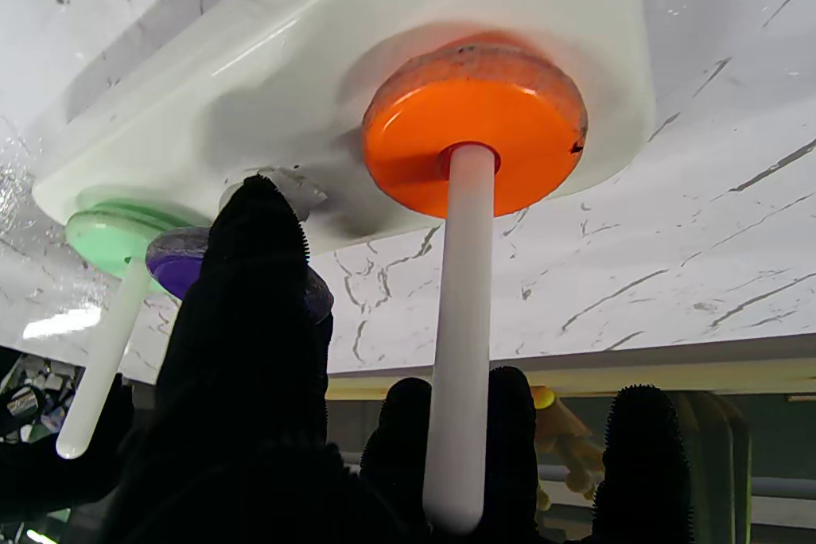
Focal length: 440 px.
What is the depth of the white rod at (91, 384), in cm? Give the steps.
True span ≈ 7.6 cm
Edges: (64, 458), (139, 258)
Apparent span = √((139 - 64)² + (458 - 258)²) = 214 px
Distance from the camera = focal length × true span / apparent span = 440 × 7.6 / 214 = 15.6 cm
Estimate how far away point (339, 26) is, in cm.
8.9
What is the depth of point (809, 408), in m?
0.435
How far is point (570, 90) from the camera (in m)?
0.091
